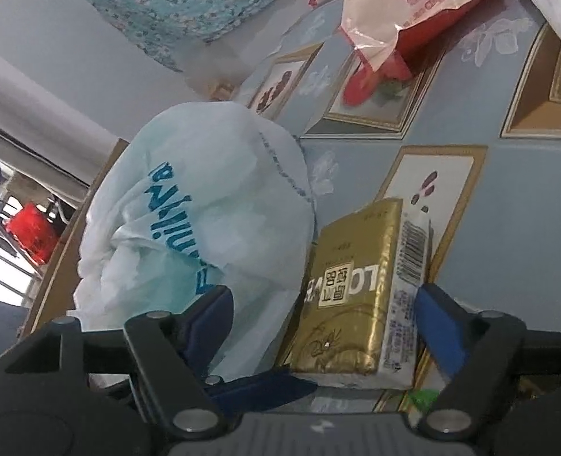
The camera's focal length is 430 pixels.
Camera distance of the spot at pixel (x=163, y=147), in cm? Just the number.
28.1
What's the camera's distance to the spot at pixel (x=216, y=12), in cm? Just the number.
174.2
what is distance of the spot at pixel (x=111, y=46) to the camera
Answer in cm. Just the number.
180.3
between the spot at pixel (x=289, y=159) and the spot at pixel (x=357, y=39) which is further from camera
spot at pixel (x=289, y=159)
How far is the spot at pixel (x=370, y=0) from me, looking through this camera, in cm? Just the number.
23.6
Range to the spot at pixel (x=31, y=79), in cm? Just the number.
146.4
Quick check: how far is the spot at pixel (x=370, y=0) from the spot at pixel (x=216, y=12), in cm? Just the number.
174.8
